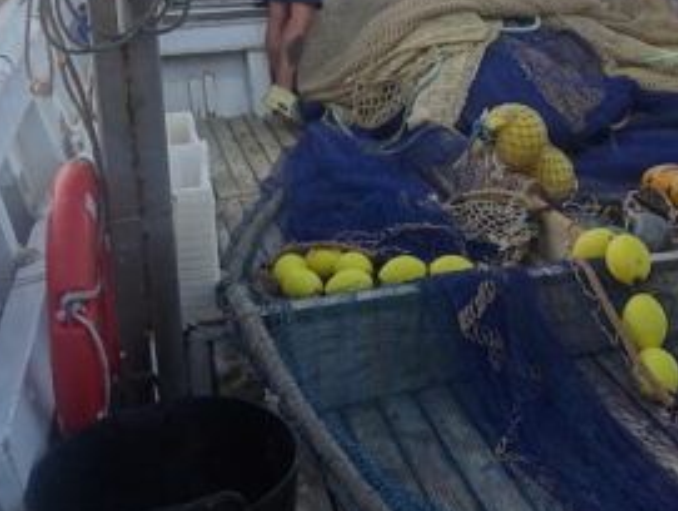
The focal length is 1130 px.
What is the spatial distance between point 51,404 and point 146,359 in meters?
0.25

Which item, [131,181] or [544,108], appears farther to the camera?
[544,108]

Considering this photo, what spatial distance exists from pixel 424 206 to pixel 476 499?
1383 millimetres

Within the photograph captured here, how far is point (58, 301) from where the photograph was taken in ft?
8.92

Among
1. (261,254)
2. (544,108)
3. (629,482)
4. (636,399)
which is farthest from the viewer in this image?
(544,108)

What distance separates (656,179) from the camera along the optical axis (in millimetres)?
4171

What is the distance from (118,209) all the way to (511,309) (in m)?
1.06

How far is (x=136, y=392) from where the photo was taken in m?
3.02

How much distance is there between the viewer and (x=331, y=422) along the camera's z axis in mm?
2853

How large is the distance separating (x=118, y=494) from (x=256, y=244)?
1.27 metres

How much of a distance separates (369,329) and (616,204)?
1.62 m

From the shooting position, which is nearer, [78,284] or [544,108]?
[78,284]

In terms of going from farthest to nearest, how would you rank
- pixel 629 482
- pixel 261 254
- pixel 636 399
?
pixel 261 254 > pixel 636 399 > pixel 629 482

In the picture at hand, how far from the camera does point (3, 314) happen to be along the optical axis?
2.97m

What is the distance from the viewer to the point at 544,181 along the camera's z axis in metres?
4.26

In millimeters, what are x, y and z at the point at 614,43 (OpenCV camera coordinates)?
(1472, -1129, 5863)

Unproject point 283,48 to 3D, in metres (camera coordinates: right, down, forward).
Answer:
(-0.31, -1.17, 6.36)

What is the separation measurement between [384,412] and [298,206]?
3.59 feet

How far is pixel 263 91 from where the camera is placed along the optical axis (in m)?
6.62

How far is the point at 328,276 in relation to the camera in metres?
3.44

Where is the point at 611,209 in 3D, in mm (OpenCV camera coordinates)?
(1048, -176, 4261)

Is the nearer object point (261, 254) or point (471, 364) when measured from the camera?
point (471, 364)

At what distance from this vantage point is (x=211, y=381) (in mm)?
3254
